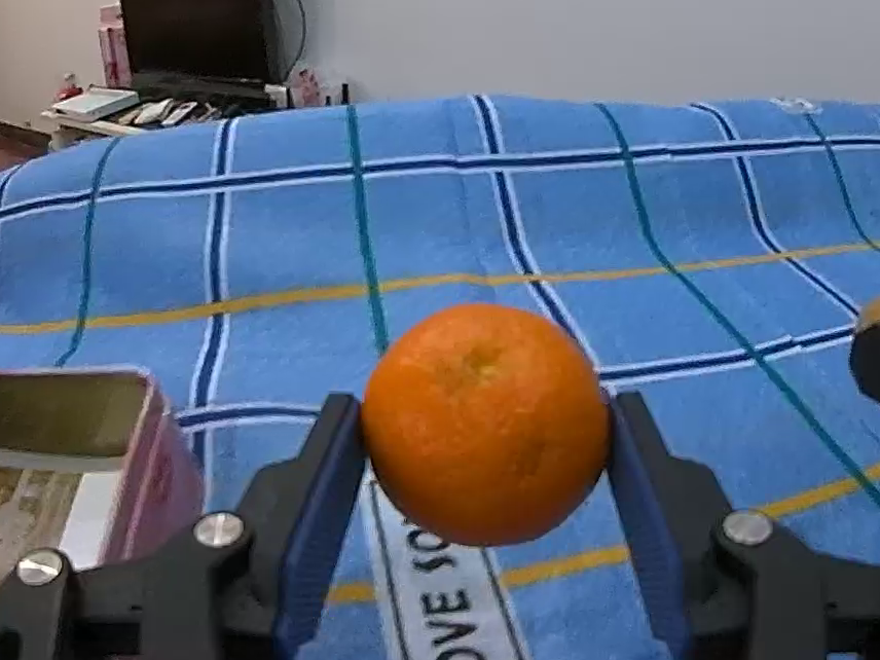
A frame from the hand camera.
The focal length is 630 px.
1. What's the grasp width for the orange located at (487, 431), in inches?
The estimated width of the orange located at (487, 431) is 1.7 inches.
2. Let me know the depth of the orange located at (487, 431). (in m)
The depth of the orange located at (487, 431) is 0.100 metres.
